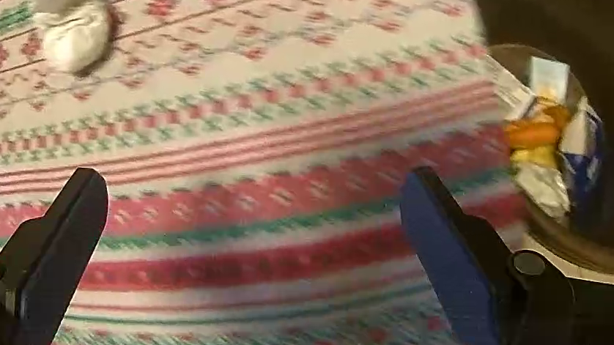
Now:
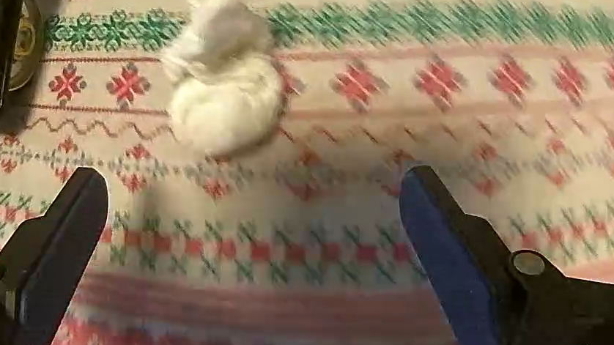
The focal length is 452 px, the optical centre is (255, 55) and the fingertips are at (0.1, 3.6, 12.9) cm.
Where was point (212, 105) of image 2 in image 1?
[64, 39]
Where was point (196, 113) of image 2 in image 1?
[57, 47]
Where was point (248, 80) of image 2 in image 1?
[82, 18]
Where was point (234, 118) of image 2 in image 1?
[76, 44]
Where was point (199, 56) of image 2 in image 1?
[47, 10]
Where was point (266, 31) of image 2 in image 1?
out of view
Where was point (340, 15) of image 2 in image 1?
out of view
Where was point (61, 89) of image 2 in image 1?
out of view
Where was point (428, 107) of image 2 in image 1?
[207, 9]
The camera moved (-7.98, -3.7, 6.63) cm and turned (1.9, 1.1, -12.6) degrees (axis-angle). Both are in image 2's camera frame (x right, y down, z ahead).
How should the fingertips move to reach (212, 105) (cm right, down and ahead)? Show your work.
Same point in image 1: (64, 39)
Lens distortion: too large to triangulate
Depth ≈ 13.6 cm
Right of the camera = (x - centre x) · depth / focal length = (212 - 255) · 13.6 / 452 = -1.3 cm
Down from the camera = (y - centre y) · depth / focal length = (105 - 55) · 13.6 / 452 = 1.5 cm
From the fingertips = (right, down, depth) - fingertips = (-1.3, 1.5, 13.6) - (0.1, 3.6, 12.9) = (-1.4, -2.1, 0.7) cm
Between the fingers? no
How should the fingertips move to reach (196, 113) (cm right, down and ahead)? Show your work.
Same point in image 1: (57, 47)
Lens distortion: too large to triangulate
Depth ≈ 13.6 cm
Right of the camera = (x - centre x) · depth / focal length = (196 - 255) · 13.6 / 452 = -1.8 cm
Down from the camera = (y - centre y) · depth / focal length = (113 - 55) · 13.6 / 452 = 1.7 cm
From the fingertips = (right, down, depth) - fingertips = (-1.8, 1.7, 13.6) - (0.1, 3.6, 12.9) = (-1.9, -1.9, 0.7) cm
Between the fingers? maybe
